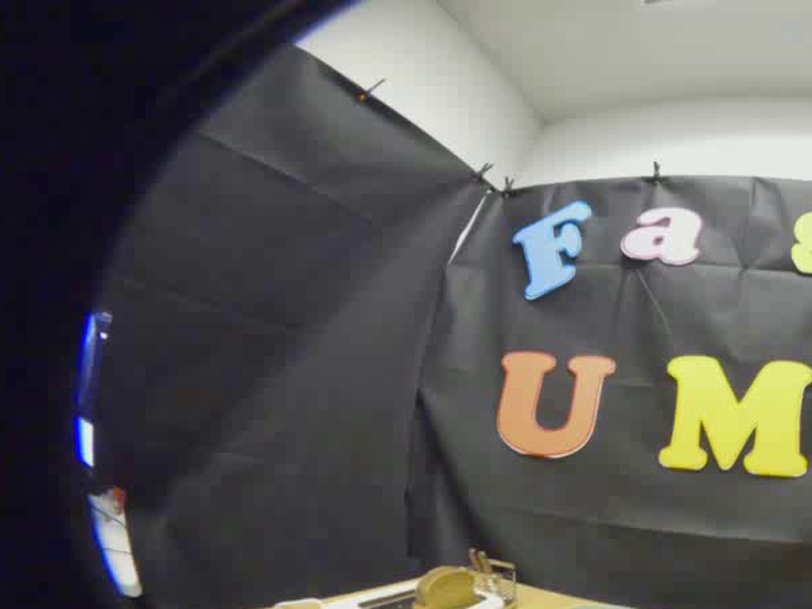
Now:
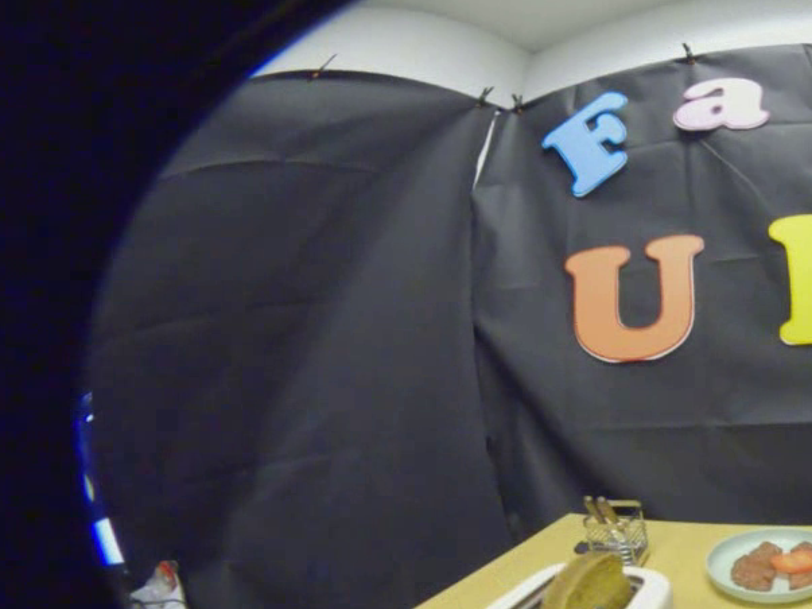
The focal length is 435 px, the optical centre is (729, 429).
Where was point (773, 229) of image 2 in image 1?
[671, 365]
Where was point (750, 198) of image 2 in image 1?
[661, 333]
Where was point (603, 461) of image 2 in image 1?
[498, 532]
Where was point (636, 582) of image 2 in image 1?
[481, 598]
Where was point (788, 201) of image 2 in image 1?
[690, 341]
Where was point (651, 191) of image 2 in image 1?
[585, 310]
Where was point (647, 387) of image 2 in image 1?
[544, 479]
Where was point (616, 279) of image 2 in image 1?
[539, 383]
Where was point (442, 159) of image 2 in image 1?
[431, 228]
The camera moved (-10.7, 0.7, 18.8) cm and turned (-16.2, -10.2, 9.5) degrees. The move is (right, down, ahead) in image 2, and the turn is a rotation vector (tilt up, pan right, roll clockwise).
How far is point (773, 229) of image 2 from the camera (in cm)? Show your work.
Match in image 1: (671, 365)
Lens distortion: too large to triangulate
Depth ~ 83.0 cm
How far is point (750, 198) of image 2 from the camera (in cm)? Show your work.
Match in image 1: (661, 333)
Lens distortion: too large to triangulate
Depth ~ 82.3 cm
